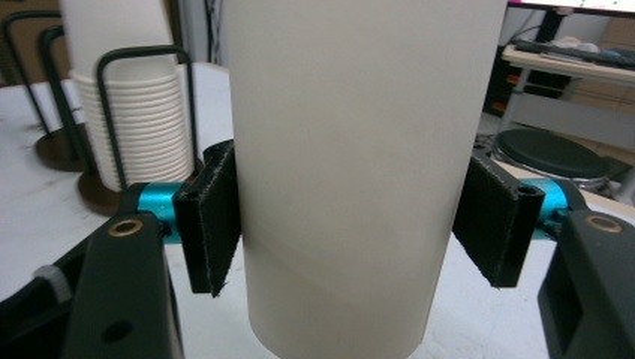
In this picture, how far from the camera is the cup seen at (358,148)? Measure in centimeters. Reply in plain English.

The cup seen at (358,148) lies at roughly 6 cm from the camera.

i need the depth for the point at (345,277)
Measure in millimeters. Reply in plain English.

Looking through the camera, the point at (345,277) is about 76 mm away.

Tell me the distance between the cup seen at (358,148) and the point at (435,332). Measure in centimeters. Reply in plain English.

The cup seen at (358,148) and the point at (435,332) sit about 18 cm from each other.

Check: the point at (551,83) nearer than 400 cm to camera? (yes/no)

yes

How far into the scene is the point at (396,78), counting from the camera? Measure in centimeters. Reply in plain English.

The z-distance from the camera to the point at (396,78) is 6 cm.

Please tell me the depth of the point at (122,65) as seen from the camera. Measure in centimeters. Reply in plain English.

The range from the camera to the point at (122,65) is 22 cm.

